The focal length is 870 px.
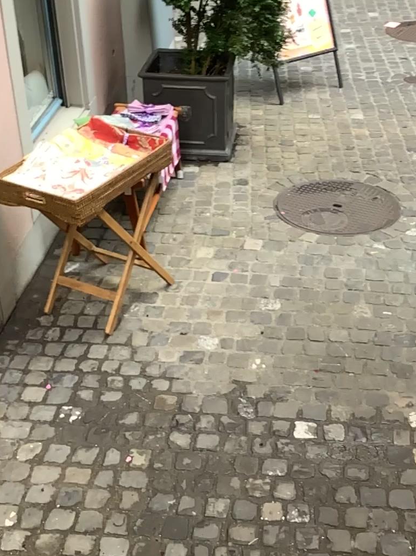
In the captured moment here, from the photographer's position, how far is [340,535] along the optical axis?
9.74ft

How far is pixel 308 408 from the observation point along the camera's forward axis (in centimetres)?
349

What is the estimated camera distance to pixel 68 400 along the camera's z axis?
357cm

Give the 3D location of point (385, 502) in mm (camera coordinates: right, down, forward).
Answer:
(630, 794, 3080)

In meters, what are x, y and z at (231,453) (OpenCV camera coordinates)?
(0.09, 0.66, 3.31)

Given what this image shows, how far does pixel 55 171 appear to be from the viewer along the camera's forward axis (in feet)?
12.4

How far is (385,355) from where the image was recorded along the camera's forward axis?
376 cm

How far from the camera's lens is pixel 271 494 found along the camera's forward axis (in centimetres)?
313

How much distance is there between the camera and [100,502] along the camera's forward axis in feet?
10.3

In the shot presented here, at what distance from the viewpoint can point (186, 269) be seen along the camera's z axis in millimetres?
4378

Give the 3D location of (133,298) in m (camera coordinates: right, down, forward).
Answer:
(-0.36, 0.10, 4.17)

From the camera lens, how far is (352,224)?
185 inches
